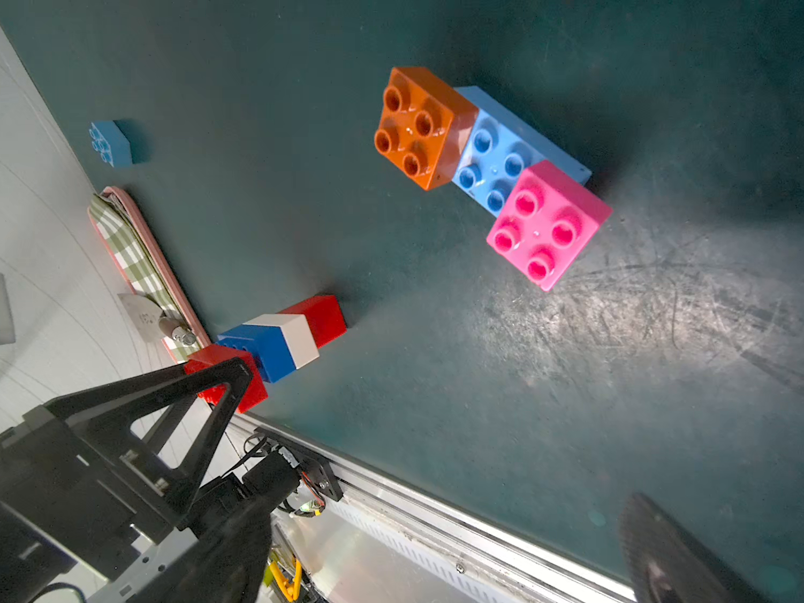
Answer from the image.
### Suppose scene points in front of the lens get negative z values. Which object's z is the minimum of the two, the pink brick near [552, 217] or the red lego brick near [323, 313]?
the red lego brick

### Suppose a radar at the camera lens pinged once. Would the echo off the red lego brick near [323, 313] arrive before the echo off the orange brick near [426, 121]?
no

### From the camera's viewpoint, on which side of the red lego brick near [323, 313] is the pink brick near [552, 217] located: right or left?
right

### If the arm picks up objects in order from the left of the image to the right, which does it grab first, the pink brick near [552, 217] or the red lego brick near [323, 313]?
the red lego brick

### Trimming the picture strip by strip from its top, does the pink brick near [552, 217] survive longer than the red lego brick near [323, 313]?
no

